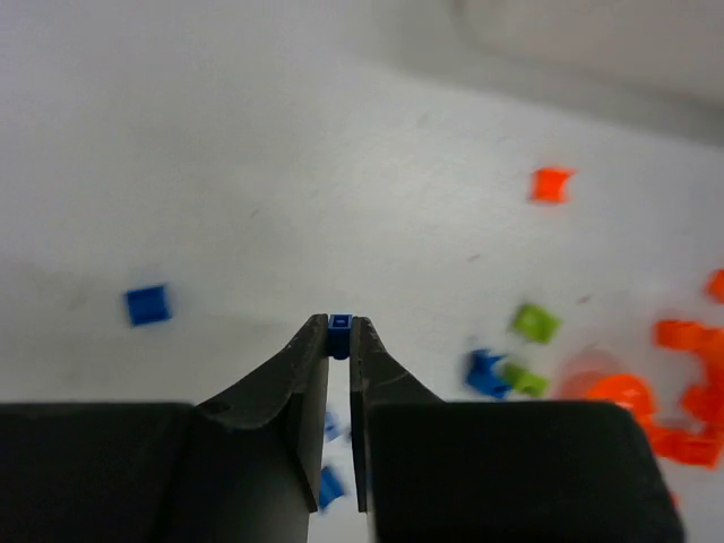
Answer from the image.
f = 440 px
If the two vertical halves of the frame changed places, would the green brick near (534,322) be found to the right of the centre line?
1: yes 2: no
2
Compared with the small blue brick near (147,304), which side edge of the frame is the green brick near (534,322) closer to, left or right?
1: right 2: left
1
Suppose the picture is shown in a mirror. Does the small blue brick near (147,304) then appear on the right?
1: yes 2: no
1
